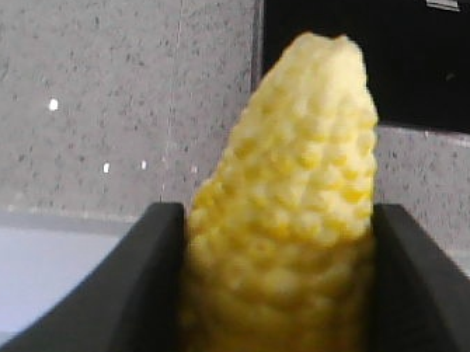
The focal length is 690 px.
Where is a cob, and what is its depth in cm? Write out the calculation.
Location: (277, 271)
Edges: (187, 236), (371, 239)
Size in the image = sqrt((371 - 187)^2 + (239 - 236)^2) = 184 px
True size ≈ 2.9 cm
Distance = focal length * true size / size in the image = 690 * 2.9 / 184 = 10.9 cm
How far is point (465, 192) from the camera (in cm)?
48.9
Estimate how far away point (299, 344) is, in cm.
10.1
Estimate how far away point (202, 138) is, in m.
0.45
